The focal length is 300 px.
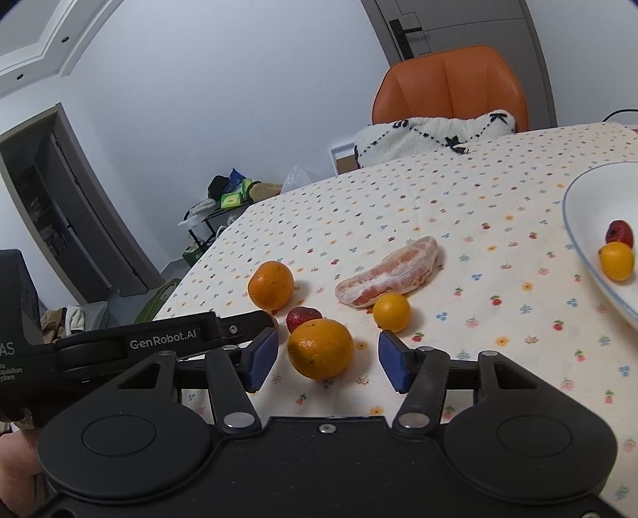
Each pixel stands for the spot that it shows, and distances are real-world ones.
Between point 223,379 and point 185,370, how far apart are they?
2.0 cm

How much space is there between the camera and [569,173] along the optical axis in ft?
0.754

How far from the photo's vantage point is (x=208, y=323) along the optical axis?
0.446ft

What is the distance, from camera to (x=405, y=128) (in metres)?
0.718

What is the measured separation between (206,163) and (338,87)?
40.83 inches

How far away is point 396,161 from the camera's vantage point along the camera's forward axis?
1.437ft

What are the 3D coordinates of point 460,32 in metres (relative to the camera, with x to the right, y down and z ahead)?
(0.668, -1.165, 1.052)

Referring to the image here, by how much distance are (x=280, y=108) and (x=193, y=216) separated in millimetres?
909

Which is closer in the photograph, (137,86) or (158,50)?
(158,50)

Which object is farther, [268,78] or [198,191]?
[198,191]

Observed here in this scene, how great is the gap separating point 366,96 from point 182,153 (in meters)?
1.322

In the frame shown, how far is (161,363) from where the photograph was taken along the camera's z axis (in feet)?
0.255

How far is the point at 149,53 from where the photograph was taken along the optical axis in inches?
54.76

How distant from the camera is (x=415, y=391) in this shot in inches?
2.74

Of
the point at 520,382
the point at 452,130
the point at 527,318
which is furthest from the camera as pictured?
the point at 452,130

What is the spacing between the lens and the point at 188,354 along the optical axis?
0.417 ft

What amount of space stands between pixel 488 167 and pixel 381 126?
1.759 feet

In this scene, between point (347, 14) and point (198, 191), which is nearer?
point (347, 14)

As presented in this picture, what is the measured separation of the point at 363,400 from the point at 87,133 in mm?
2932

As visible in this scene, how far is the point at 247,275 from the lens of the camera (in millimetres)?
324

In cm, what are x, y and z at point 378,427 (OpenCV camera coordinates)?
(1.1, 3.5, 5.6)

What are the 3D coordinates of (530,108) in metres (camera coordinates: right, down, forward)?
(1.107, -0.851, 1.184)

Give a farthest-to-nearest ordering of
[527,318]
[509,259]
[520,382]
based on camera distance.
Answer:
[509,259], [527,318], [520,382]
